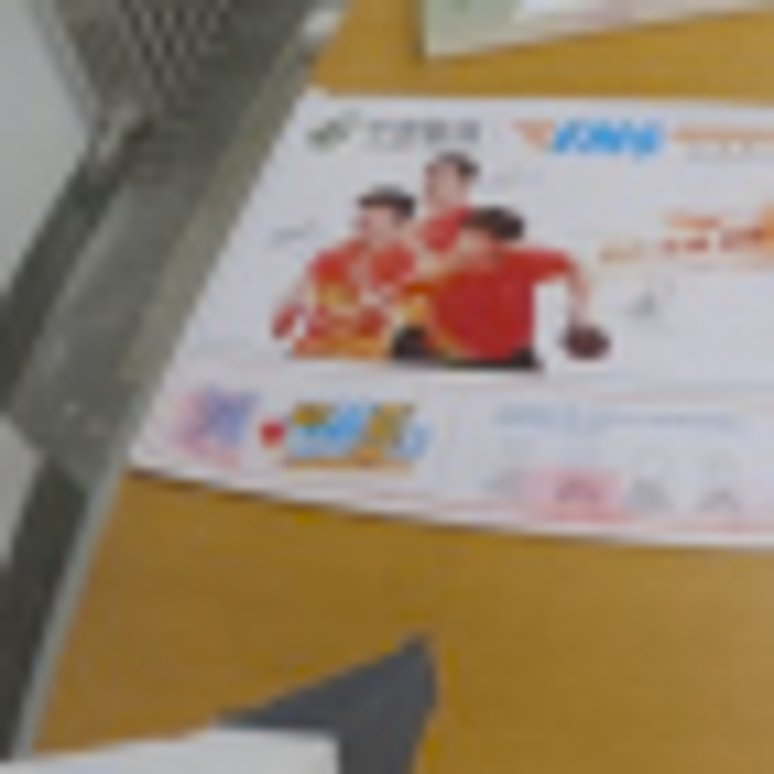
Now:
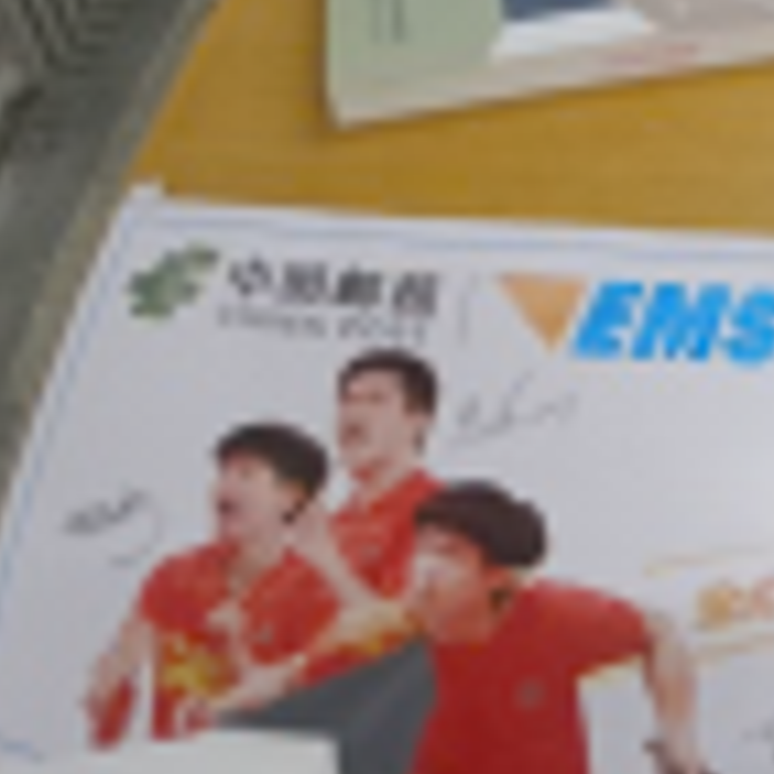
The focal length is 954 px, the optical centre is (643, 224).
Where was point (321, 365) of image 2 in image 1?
[415, 162]
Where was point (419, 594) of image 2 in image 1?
[457, 255]
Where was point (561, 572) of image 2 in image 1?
[531, 241]
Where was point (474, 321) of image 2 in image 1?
[497, 140]
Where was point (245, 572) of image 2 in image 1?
[369, 251]
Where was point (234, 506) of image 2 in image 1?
[365, 224]
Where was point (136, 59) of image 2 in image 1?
[238, 103]
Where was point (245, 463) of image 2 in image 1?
[372, 207]
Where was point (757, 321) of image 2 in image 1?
[647, 137]
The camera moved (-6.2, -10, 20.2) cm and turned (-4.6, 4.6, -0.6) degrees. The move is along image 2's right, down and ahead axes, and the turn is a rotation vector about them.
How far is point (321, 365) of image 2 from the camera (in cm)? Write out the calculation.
In image 1: (415, 162)
Lens distortion: too large to triangulate
Estimated depth: about 22.8 cm
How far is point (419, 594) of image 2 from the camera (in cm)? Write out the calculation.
In image 1: (457, 255)
Lens distortion: too large to triangulate
Estimated depth: about 19.2 cm
